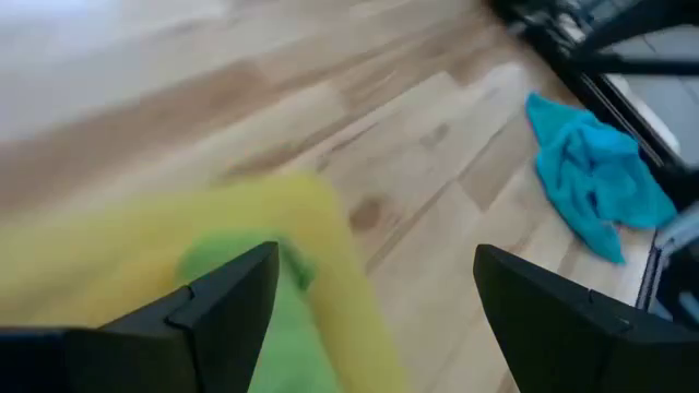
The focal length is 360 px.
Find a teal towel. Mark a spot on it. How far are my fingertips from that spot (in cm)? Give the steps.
Where the fingertips would meet: at (385, 261), depth ≈ 11.0 cm
Teal towel: at (601, 186), depth ≈ 37.2 cm
Ahead = object depth - fingertip depth = 37.2 - 11.0 = 26.2 cm
Right of the fingertips ≈ 25.4 cm
Down from the fingertips ≈ -3.3 cm
Total distance = √(ahead² + right² + down²) = √(26.2² + 25.4² + (-3.3)²) = 36.6 cm
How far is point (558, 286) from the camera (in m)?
0.08
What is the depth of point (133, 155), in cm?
20.2
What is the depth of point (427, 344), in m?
0.24
